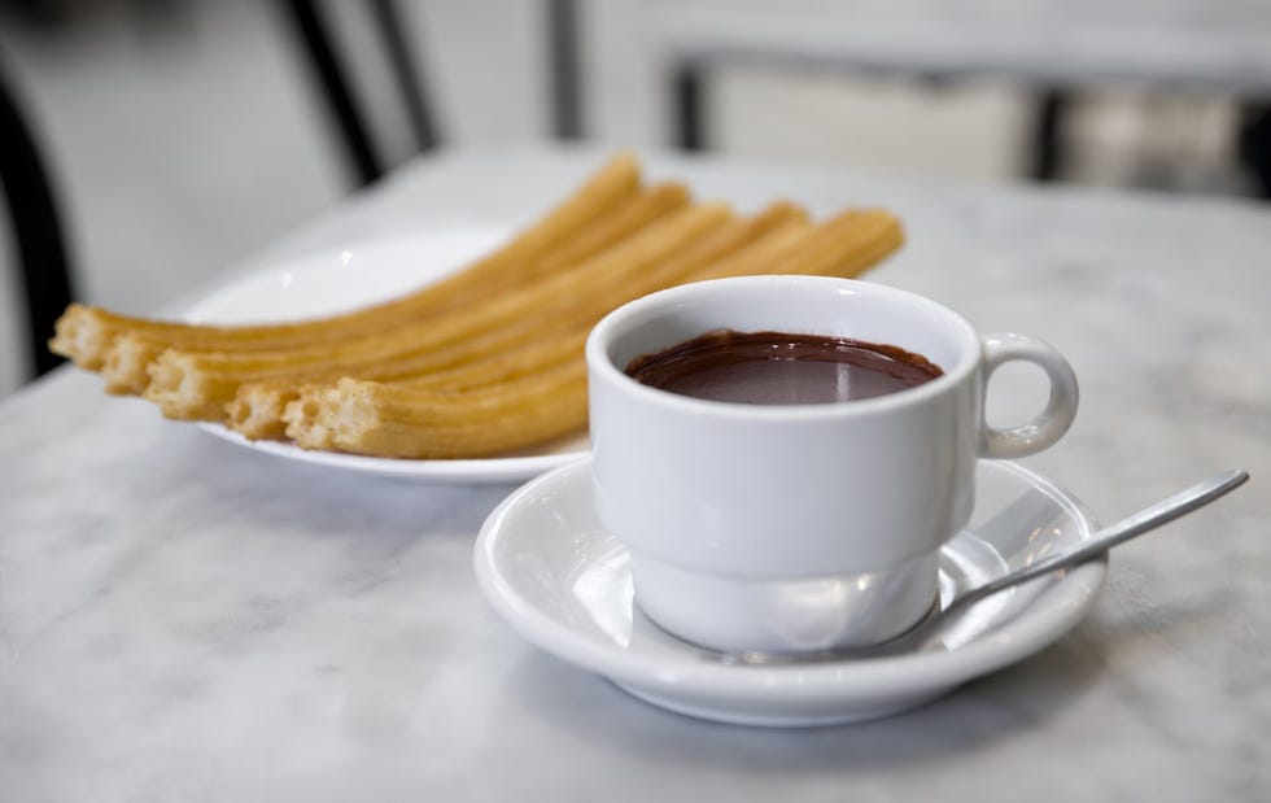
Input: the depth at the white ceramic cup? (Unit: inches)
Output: 17.3 in
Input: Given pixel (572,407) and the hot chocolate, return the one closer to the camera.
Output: the hot chocolate
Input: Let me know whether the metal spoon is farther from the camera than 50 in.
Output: no
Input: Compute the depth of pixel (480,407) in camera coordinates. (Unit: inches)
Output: 22.4 in
